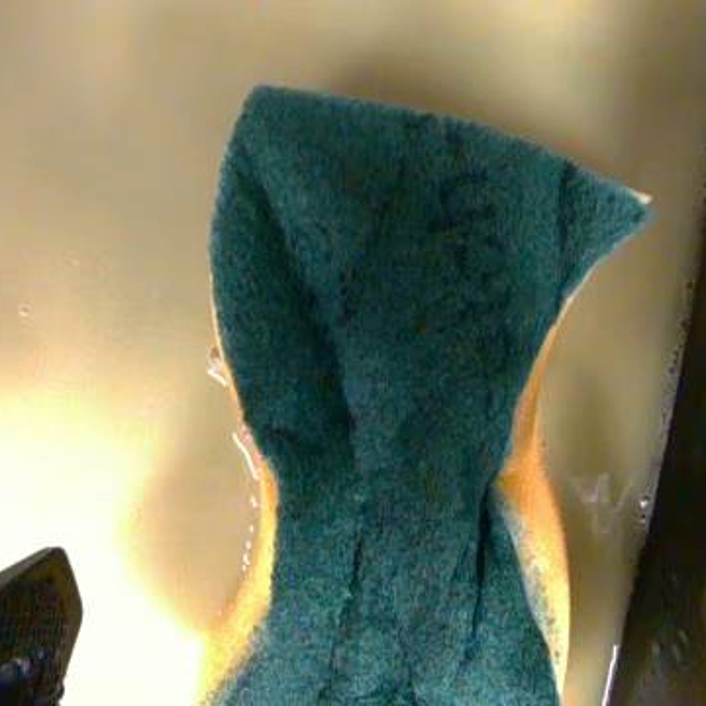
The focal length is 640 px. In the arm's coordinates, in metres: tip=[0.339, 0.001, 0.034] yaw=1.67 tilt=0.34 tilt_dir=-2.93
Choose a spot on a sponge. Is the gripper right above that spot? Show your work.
Sponge: pixel (414, 234)
Spot straight below the gripper: (398, 497)
Gap right in the image ≈ 0.003 m
Gap up in the image ≈ 0.052 m
Image right, in the arm's axes = (cos(yaw), sin(yaw)) = (cos(1.67), sin(1.67)) = (-0.099, 0.995)
Image up, in the arm's axes = (-sin(yaw), cos(yaw)) = (-0.995, -0.099)
Move = gap right · image right + gap up · image up = 0.003 · (-0.099, 0.995) + 0.052 · (-0.995, -0.099) = (-0.052, -0.002) m
Goal = tip + move = (0.339, 0.001) + (-0.052, -0.002) = (0.287, -0.001) m
Distance to move = √((-0.052)² + (-0.002)²) = 0.052 m
Lined up (within 0.02 m)? 0.052 ≥ 0.02, so no
